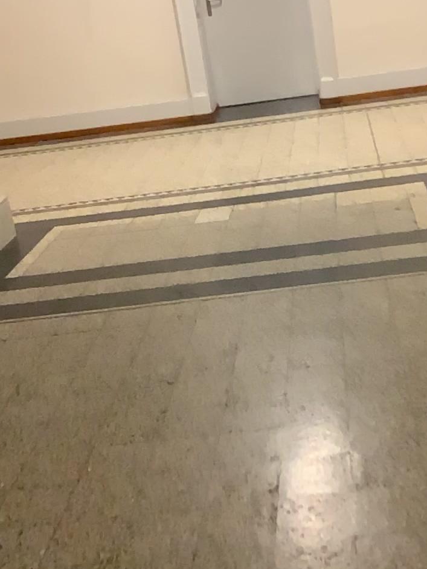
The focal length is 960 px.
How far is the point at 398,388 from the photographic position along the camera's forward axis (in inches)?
122

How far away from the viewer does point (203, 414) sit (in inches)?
124

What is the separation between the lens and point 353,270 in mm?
4214

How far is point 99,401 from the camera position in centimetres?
338

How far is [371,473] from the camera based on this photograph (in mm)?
2640

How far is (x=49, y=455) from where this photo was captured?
3.06 metres

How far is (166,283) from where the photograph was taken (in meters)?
4.46

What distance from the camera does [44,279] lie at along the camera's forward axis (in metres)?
4.80

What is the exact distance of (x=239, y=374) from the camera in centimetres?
341
